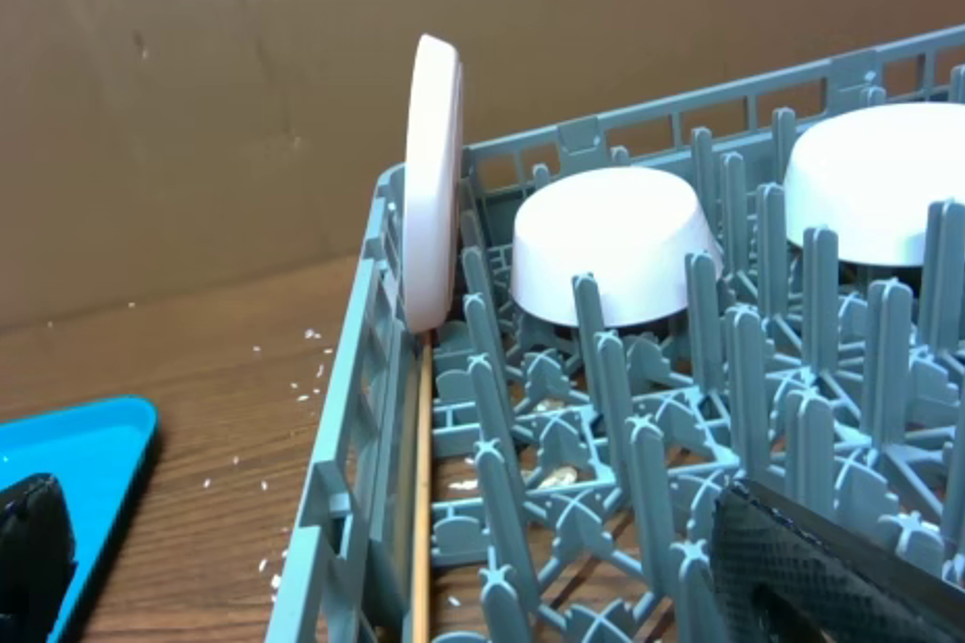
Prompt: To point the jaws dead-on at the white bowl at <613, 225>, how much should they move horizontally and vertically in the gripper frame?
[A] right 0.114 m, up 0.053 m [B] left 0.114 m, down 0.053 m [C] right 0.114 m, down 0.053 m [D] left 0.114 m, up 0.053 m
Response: C

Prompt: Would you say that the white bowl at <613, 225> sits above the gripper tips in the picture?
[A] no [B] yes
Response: B

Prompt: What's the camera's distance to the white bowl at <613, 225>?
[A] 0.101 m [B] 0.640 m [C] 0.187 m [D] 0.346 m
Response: D

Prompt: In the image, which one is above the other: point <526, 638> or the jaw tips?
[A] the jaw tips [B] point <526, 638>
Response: A

